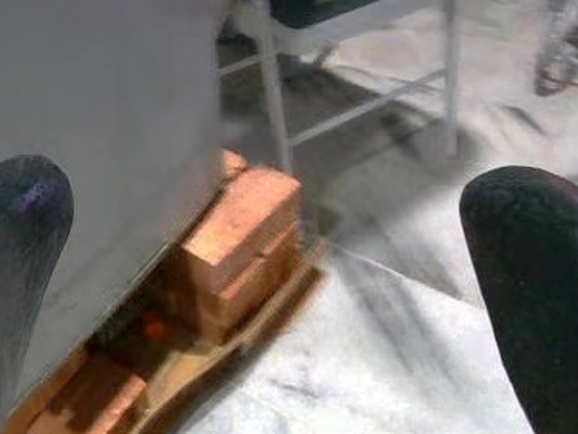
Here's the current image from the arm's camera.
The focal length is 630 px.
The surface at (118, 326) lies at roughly 957 millimeters from the camera.
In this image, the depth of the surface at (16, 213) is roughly 79 millimeters.
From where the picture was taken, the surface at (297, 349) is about 974 millimeters away.
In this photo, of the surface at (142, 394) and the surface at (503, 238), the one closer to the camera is the surface at (503, 238).
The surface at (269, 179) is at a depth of 951 millimeters.
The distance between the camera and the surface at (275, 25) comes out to 912 millimeters.
